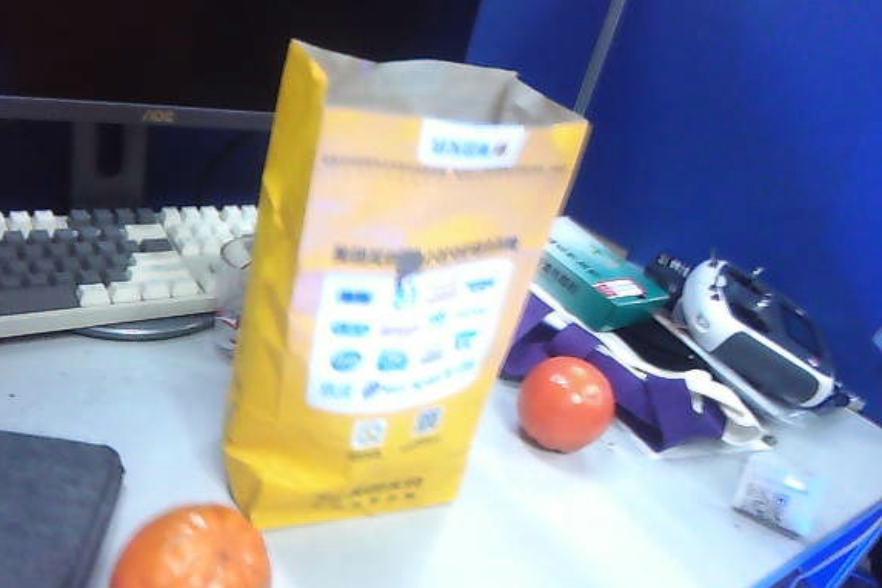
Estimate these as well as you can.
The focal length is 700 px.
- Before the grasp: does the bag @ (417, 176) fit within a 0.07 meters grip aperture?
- no
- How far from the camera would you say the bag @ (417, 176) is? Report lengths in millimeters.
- ~319 millimeters
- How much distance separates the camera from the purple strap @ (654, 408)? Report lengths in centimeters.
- ~61.4 centimeters
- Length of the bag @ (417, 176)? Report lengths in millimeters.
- ~288 millimeters
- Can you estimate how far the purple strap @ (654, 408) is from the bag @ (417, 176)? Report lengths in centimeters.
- ~39.0 centimeters
